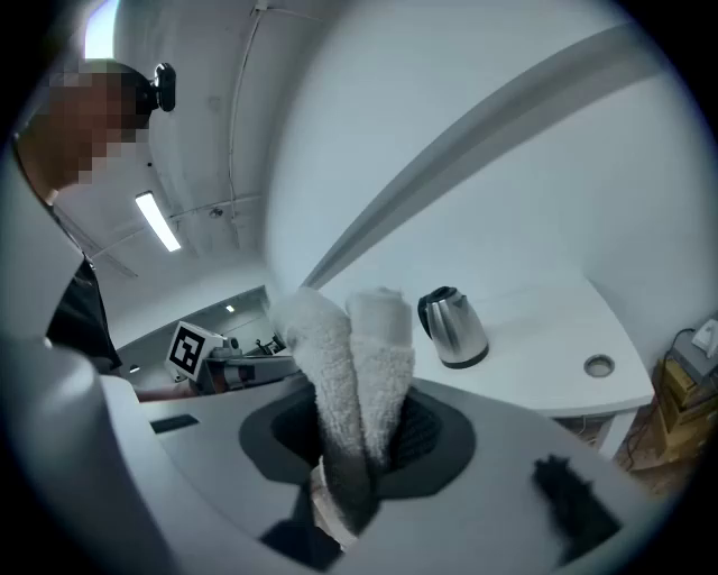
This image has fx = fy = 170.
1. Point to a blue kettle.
not in this picture
2. depth of the kettle
around 16.1 in
